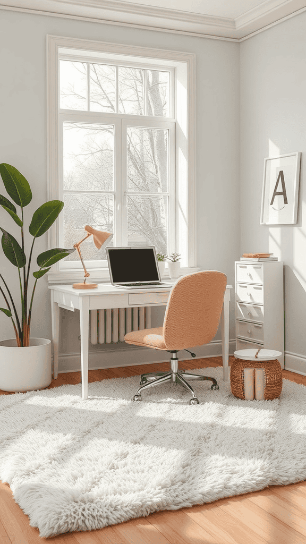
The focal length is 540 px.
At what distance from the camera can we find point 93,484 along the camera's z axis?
2.15 m

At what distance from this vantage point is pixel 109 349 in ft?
14.6

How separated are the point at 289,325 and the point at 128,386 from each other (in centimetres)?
144

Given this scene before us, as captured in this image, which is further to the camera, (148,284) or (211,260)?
(211,260)

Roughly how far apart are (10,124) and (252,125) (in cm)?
209

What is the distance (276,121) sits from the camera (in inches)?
175

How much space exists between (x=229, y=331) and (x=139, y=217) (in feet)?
4.40

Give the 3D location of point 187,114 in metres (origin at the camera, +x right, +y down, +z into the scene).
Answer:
(0.30, -1.36, 4.64)

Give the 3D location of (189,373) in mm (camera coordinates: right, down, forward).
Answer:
(274, 752, 3982)

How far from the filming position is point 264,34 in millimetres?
4547

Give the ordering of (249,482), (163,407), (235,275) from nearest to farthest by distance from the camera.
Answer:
(249,482) → (163,407) → (235,275)

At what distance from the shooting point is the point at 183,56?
4605 millimetres

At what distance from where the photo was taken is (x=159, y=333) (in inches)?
138

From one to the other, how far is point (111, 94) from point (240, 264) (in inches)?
70.7

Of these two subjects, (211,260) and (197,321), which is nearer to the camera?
(197,321)

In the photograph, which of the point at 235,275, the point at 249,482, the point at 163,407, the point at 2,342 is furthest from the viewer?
the point at 235,275

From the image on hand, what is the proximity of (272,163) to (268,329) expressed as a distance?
139 centimetres

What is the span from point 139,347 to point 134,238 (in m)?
0.93

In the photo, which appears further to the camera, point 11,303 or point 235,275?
point 235,275

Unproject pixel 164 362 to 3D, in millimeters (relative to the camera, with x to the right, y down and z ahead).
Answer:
(104, 788, 4660)

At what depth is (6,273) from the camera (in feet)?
13.3

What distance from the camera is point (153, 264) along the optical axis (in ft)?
13.5

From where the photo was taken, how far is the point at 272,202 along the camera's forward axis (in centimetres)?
447
